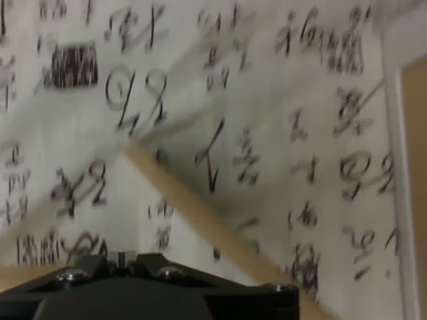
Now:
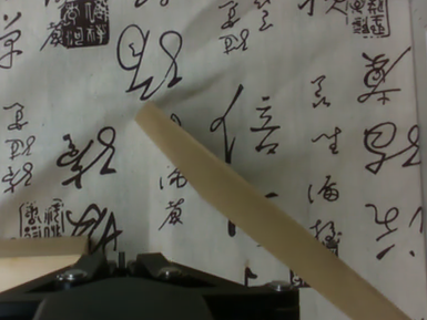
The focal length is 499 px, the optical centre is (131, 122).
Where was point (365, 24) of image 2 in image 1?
[339, 63]
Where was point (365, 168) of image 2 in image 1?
[342, 195]
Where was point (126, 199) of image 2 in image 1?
[117, 229]
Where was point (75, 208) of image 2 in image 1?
[69, 238]
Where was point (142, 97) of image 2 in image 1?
[130, 133]
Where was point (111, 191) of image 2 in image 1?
[102, 221]
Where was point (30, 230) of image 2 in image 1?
[27, 259]
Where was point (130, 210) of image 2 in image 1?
[120, 239]
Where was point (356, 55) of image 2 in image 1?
[331, 91]
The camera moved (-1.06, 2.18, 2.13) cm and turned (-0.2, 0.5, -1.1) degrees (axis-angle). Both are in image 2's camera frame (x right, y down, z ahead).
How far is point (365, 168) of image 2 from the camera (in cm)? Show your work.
Match in image 1: (342, 195)
Lens distortion: small
With the camera's turn undone = (342, 195) rotated by (0.2, -0.5, 1.1) degrees = (335, 197)
Shift in x = 335 - 365 = -30 px
Pixels from centre = 335 - 131 = 204 px
Depth = (focal length × move right - pixels from centre × move ahead) / shift = (499 × (-1.06) - 204 × 2.13) / (-30) = (-528.94 - 434.52) / (-30) = -963.46 / (-30) = 32.1 cm
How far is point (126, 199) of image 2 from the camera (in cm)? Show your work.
Match in image 1: (117, 229)
Lens distortion: small
With the camera's turn undone = (117, 229) rotated by (0.2, -0.5, 1.1) degrees = (111, 227)
Shift in y = 227 - 199 = 28 px
Pixels from centre = 227 - 122 = 105 px
Depth = (focal length × move down - pixels from centre × move ahead) / shift = (499 × 2.18 - 105 × 2.13) / 28 = (1087.82 - 223.65) / 28 = 864.17 / 28 = 30.9 cm
